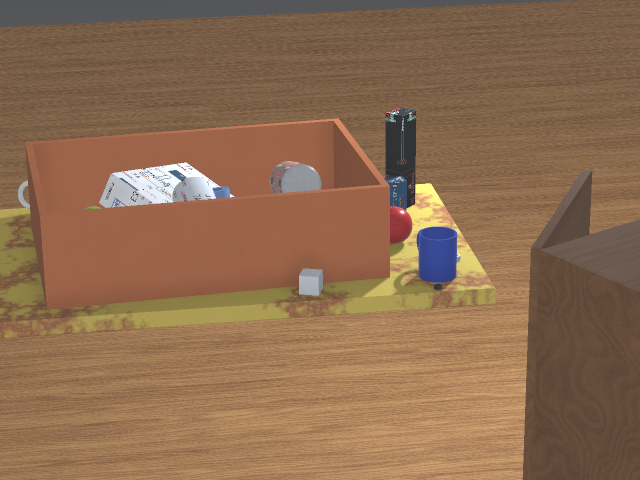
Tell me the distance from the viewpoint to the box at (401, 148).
about 3.39m
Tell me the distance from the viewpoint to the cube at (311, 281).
about 3.05m
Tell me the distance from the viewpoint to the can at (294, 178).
about 3.18m
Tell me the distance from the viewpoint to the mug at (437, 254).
about 3.08m
